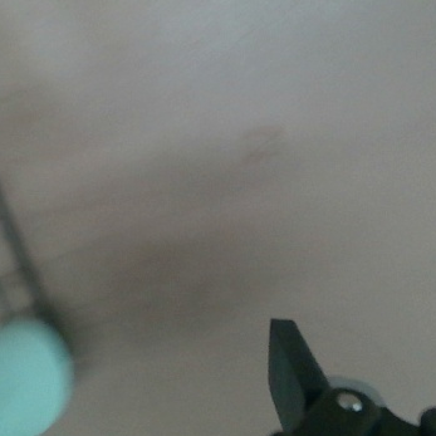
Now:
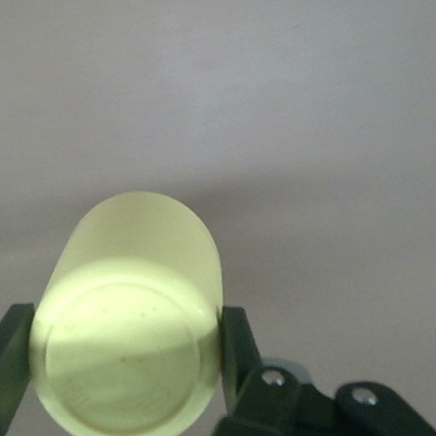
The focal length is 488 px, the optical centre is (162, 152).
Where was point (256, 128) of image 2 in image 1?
out of view
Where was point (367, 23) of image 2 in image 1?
out of view
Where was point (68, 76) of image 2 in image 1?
out of view
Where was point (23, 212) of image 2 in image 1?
[134, 89]
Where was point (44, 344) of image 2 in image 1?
moved
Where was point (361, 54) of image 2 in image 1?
out of view
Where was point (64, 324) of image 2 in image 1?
moved
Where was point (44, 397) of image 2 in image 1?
moved
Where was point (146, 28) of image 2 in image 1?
out of view
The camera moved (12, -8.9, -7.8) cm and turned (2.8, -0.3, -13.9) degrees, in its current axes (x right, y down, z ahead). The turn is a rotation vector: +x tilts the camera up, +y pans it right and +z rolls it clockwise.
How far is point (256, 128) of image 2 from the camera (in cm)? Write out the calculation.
In image 1: out of view, so can't triangulate
Depth ≈ 42.3 cm
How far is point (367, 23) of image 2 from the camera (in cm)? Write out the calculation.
In image 1: out of view, so can't triangulate
Depth ≈ 40.8 cm
